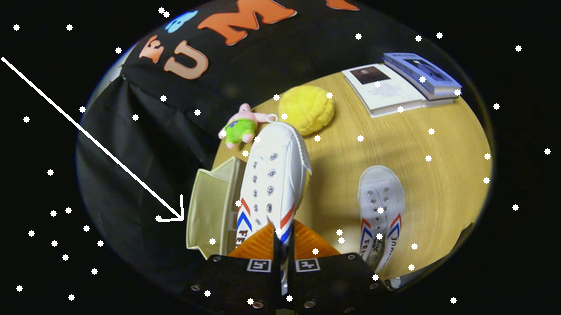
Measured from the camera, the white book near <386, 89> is 0.268 metres away.
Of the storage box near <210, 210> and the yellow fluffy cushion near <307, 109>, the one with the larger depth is the storage box.
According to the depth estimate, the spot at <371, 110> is 0.285 metres from the camera.
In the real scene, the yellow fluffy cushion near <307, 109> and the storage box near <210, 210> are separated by 0.422 metres, point to point.
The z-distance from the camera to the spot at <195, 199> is 0.347 metres.
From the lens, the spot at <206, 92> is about 0.710 metres away.
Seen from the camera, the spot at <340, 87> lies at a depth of 0.410 metres.
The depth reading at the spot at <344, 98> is 0.379 metres.
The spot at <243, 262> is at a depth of 0.062 metres.
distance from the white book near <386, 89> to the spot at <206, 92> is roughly 0.934 metres
